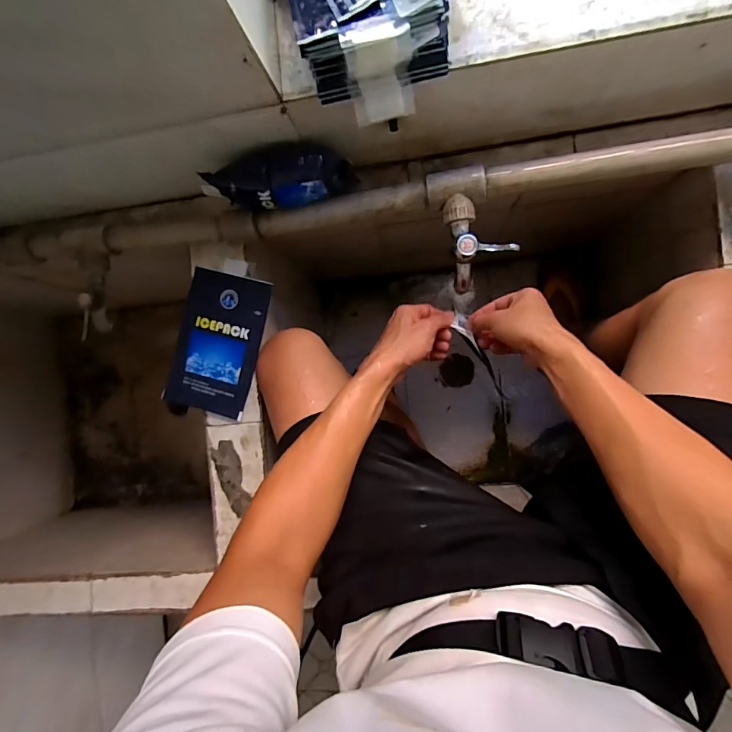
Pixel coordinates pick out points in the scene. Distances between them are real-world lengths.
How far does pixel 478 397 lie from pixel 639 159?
0.555m

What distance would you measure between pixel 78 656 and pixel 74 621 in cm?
7.9

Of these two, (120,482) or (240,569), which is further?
(120,482)

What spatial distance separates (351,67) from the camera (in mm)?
362

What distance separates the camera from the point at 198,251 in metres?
0.584

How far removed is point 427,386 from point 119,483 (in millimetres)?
783

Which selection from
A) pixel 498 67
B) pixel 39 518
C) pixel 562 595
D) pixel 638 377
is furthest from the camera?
pixel 39 518

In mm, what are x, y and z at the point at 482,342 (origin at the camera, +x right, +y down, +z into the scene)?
(141, -29, 521)

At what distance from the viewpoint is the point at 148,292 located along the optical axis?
1.017 metres

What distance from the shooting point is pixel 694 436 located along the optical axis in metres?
0.329

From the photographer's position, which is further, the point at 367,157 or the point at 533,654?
the point at 367,157

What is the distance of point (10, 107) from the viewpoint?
1.595 ft

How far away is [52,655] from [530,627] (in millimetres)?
1140

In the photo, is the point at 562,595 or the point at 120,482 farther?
the point at 120,482

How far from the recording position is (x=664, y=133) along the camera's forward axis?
1.627 ft

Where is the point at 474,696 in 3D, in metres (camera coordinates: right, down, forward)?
(0.063, 0.190, 0.247)

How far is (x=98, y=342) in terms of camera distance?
1.046 m

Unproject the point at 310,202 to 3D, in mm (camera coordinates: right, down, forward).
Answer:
(-65, -191, 502)

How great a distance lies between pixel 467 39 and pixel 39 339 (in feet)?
3.531

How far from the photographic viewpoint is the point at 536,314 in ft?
1.455

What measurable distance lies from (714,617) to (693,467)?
0.329 ft

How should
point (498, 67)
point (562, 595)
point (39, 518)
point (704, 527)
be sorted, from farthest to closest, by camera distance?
point (39, 518), point (498, 67), point (562, 595), point (704, 527)

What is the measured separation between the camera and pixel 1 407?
90.7cm
